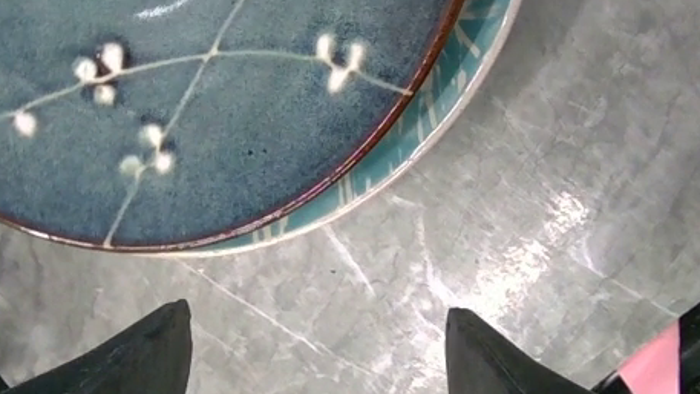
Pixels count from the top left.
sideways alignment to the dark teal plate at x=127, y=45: 6 cm to the left
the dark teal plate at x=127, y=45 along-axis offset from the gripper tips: 8 cm
